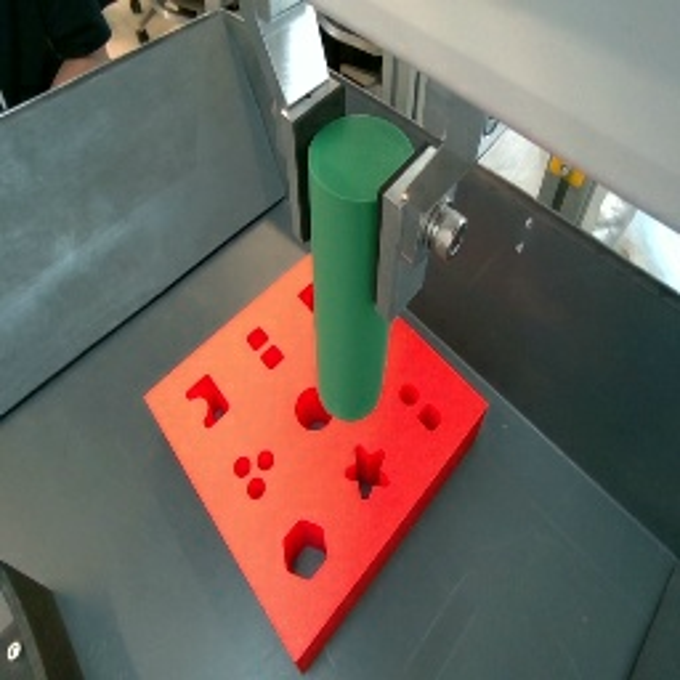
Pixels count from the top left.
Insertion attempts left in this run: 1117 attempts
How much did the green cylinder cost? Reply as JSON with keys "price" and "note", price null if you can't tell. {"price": null, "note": "can't tell the cost from a photo"}
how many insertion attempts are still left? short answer 1117 attempts
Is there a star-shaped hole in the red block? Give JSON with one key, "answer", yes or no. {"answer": "yes"}
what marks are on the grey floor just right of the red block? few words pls faint, light scratches
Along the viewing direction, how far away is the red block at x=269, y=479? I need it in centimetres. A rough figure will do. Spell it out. Thirty-five centimetres.
